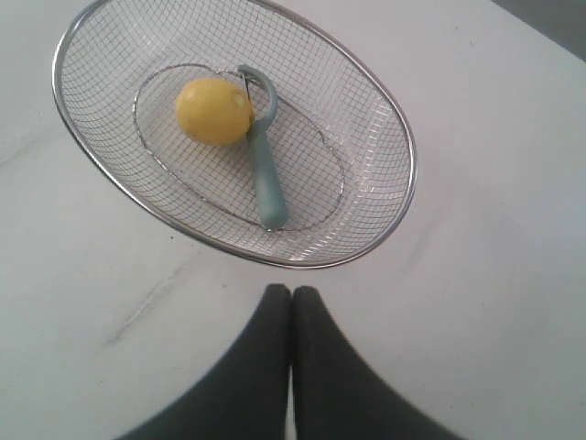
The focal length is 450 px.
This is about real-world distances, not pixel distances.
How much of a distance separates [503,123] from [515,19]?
0.139m

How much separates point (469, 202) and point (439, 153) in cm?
5.5

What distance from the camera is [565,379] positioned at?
0.383 metres

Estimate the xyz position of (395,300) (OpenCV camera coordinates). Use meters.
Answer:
(0.089, 0.086, 0.390)

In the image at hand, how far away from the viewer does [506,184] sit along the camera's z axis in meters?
0.440

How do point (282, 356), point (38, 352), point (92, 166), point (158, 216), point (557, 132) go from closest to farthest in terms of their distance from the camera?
point (282, 356) < point (158, 216) < point (38, 352) < point (92, 166) < point (557, 132)

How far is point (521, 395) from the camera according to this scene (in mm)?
374

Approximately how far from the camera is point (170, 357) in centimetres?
35.4

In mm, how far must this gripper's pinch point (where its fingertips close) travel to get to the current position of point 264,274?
267

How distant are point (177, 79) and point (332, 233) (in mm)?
211

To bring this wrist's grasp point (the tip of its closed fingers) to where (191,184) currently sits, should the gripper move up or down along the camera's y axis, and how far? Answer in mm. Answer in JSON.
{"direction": "up", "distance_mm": 46}

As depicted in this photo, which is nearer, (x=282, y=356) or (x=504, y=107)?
(x=282, y=356)

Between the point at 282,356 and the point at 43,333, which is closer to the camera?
the point at 282,356

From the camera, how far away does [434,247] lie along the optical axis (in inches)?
16.16

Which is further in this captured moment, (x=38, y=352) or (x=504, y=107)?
(x=504, y=107)

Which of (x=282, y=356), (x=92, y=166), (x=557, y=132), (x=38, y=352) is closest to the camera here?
(x=282, y=356)

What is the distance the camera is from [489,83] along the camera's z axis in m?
0.479

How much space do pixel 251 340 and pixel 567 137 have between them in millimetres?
486

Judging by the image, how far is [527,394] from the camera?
37.5cm

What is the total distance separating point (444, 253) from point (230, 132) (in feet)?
0.718

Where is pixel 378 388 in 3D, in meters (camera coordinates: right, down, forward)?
(0.014, 0.030, 0.073)

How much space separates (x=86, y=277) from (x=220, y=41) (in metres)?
0.249

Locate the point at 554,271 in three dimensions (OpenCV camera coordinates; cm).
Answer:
(23.9, 6.5, 41.5)

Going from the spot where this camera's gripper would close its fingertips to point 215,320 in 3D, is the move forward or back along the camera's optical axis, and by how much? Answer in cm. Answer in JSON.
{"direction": "forward", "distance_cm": 24.7}

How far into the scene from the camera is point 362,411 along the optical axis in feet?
0.214

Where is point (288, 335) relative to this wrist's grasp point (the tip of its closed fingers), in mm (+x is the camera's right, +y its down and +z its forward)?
(0, -4, -27)

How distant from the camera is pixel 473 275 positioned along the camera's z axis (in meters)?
0.405
